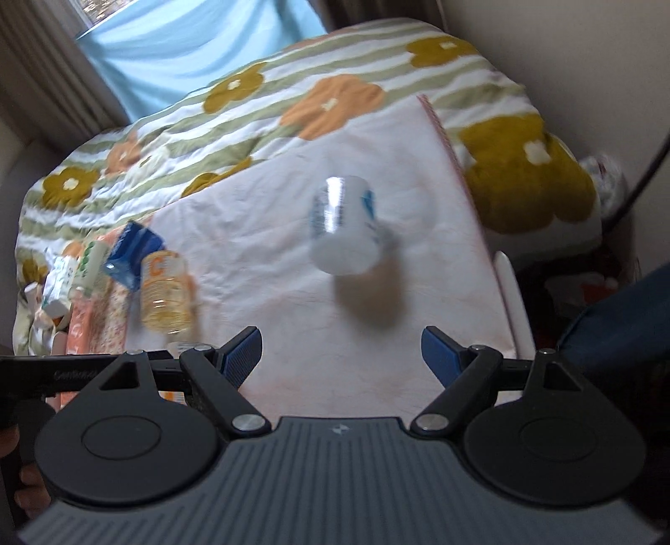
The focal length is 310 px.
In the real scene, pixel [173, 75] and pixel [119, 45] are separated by 0.371 m, point to point.
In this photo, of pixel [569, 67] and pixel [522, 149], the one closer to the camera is pixel [522, 149].
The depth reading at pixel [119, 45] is 0.979 m.
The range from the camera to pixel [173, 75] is 1.226 m.
